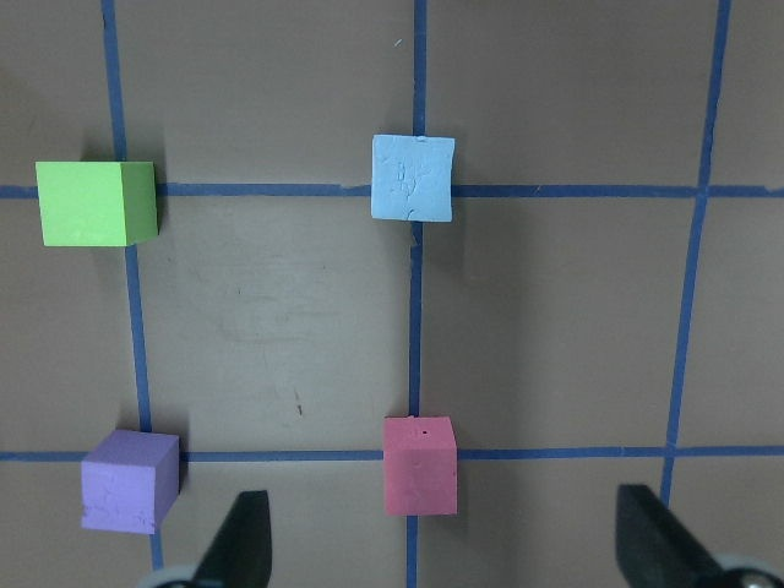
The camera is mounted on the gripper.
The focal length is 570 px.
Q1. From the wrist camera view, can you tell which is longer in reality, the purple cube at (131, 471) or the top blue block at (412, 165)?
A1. The purple cube

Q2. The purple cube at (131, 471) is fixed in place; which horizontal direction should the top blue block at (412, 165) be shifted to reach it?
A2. Left

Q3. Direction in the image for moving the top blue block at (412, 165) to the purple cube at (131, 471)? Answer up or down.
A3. Down

